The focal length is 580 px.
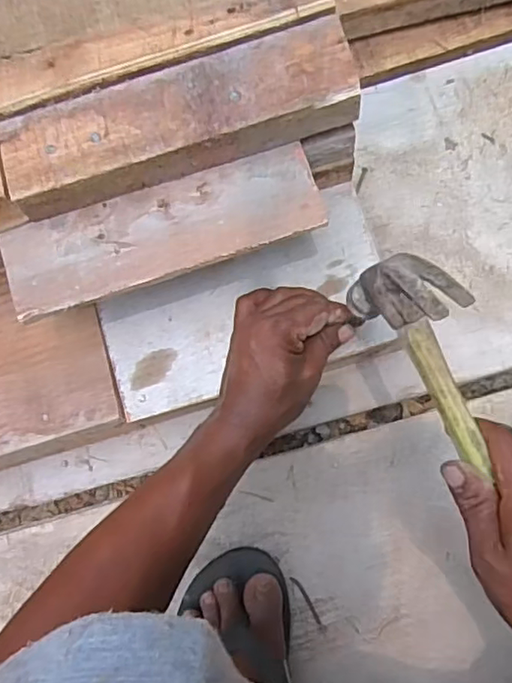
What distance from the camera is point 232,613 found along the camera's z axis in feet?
1.614

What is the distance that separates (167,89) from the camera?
0.394 m

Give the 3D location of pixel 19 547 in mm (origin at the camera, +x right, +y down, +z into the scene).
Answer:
(-220, 191, 543)

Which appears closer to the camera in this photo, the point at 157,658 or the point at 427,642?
the point at 157,658

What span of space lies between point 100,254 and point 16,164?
0.259 feet

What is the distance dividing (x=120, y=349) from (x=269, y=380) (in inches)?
5.83

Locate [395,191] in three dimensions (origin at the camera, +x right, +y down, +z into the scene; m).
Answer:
(0.134, -0.144, 0.560)

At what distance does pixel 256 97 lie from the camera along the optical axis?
0.387 meters

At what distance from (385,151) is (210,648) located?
1.662 feet

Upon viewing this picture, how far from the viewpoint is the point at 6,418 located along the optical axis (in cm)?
48.9

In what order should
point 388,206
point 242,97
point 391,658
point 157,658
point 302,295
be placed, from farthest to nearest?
1. point 388,206
2. point 391,658
3. point 302,295
4. point 242,97
5. point 157,658

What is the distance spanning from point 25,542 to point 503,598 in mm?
421

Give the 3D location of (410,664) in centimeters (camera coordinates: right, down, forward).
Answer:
(13.3, 27.9, 49.9)

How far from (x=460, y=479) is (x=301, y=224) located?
19.8 centimetres

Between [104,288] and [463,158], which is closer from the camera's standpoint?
[104,288]

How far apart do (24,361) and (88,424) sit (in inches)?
3.14

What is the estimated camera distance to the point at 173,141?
1.269 ft

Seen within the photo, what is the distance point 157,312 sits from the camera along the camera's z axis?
49.2 centimetres

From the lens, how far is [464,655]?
0.496 meters

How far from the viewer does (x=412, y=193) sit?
0.558m

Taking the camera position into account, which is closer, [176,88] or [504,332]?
[176,88]

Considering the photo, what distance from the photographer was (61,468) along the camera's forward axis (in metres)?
0.551

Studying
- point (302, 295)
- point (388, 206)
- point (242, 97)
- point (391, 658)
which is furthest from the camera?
point (388, 206)
